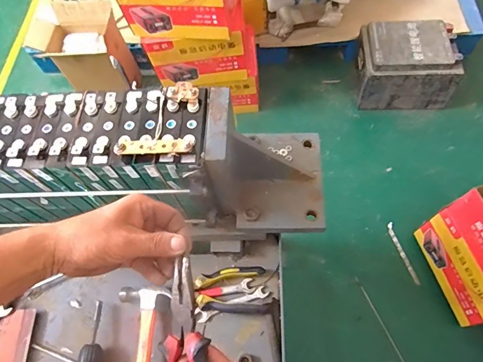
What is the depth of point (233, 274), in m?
0.70
